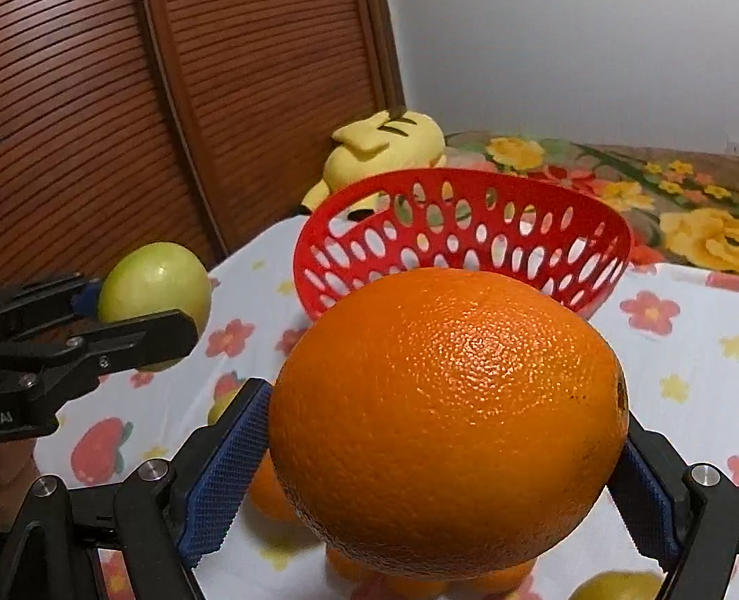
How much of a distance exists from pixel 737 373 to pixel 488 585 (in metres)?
0.243

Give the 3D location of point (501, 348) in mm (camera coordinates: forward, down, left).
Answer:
(72, 9, -23)

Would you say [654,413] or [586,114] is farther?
[586,114]

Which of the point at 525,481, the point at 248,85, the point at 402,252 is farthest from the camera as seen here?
the point at 248,85

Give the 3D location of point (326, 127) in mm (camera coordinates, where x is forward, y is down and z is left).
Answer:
(1146, -486, 132)

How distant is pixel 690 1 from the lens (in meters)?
1.095

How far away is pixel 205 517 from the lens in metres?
0.074

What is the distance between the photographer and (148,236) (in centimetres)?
83.9

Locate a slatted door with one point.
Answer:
[92,13]

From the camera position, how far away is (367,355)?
0.257ft

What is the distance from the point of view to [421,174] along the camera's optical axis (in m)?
0.386

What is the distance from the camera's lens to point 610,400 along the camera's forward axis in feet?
0.240

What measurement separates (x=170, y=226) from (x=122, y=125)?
25.6 cm

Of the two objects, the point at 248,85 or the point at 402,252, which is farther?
the point at 248,85

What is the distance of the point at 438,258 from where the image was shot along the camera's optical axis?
0.403m

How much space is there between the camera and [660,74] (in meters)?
1.406

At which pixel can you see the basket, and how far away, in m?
(606,238), 0.277 m

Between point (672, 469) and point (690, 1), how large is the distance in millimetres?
2110

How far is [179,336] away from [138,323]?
0.017 m
